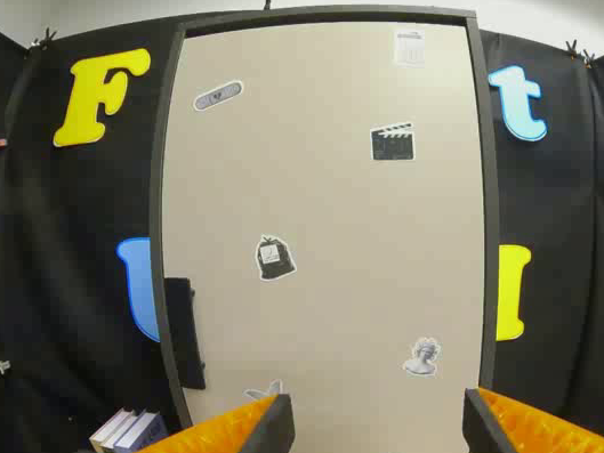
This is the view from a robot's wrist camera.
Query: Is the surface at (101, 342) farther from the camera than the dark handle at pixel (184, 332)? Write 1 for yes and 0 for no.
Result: 1
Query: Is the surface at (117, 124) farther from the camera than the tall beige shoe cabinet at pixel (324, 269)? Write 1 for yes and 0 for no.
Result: 1
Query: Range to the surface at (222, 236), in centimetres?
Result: roughly 39.8 cm
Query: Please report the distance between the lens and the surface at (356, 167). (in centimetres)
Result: roughly 37.2 cm
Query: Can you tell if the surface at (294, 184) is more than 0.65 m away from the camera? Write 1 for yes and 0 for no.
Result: 0
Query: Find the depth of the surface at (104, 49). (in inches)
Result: roughly 35.7 in
